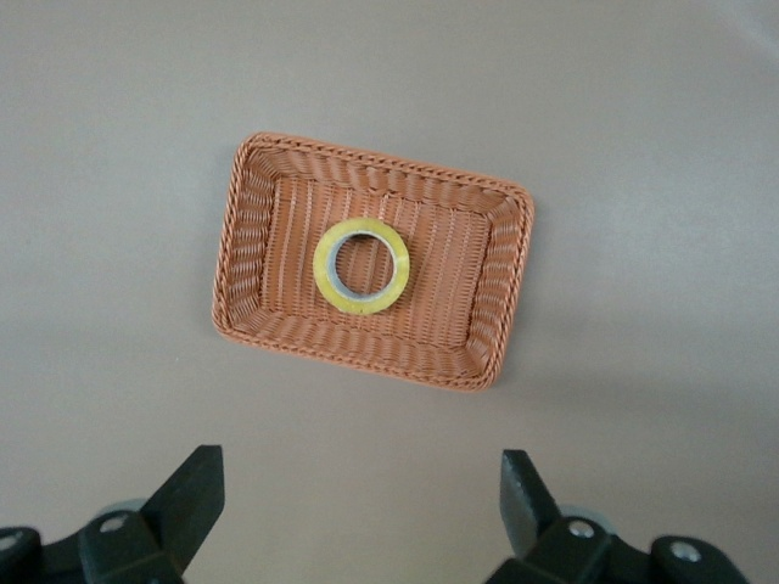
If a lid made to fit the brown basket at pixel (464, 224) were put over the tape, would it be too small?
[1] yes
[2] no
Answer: 2
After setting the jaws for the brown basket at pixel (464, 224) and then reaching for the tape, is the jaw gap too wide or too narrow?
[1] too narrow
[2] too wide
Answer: 2
